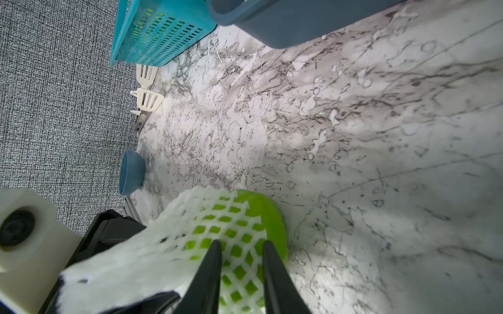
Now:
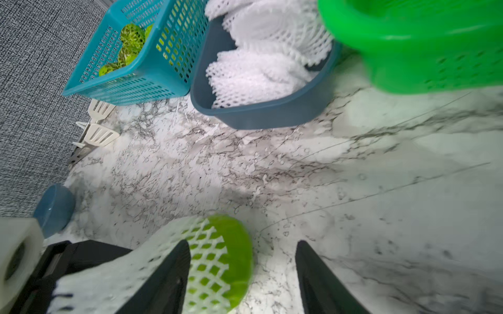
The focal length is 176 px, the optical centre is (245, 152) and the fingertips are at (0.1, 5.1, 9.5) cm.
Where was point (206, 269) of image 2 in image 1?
[242, 256]
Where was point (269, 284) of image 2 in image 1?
[347, 273]
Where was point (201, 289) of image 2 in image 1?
[235, 283]
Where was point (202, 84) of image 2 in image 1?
out of view
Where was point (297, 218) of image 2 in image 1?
[401, 177]
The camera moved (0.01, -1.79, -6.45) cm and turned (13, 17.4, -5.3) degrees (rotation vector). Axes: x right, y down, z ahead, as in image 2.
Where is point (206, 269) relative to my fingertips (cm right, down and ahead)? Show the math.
In image 1: (242, 256)
Lens distortion: small
With the camera's turn undone = (242, 256) rotated by (-13, -17.4, 5.3) degrees = (165, 326)
Disparity in y = 326 - 269 = 57 px
Pixels from centre = 326 - 152 = 174 px
Depth = (focal length × move down - pixels from centre × move ahead) / disparity = (176 × (-1.79) - 174 × (-6.45)) / 57 = (-315.04 - (-1122.3)) / 57 = 807.26 / 57 = 14.2 cm
Right of the camera ≈ -3.1 cm
Down from the camera ≈ 8.9 cm
From the fingertips = (right, down, depth) - fingertips = (-3.1, 8.9, 14.2) - (0.1, 5.1, 9.5) = (-3.2, 3.8, 4.7) cm
Is that point where the fingertips would close? no
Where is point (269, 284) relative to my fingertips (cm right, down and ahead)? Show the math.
In image 1: (347, 273)
Lens distortion: small
With the camera's turn undone = (347, 273) rotated by (-13, -17.4, 5.3) degrees = (284, 331)
Disparity in y = 331 - 284 = 47 px
Pixels from centre = 331 - 152 = 179 px
Depth = (focal length × move down - pixels from centre × move ahead) / disparity = (176 × (-1.79) - 179 × (-6.45)) / 47 = (-315.04 - (-1154.55)) / 47 = 839.51 / 47 = 17.9 cm
Right of the camera ≈ 2.5 cm
Down from the camera ≈ 12.6 cm
From the fingertips = (right, down, depth) - fingertips = (2.5, 12.6, 17.9) - (0.1, 5.1, 9.5) = (2.4, 7.5, 8.4) cm
Is that point where the fingertips would close? no
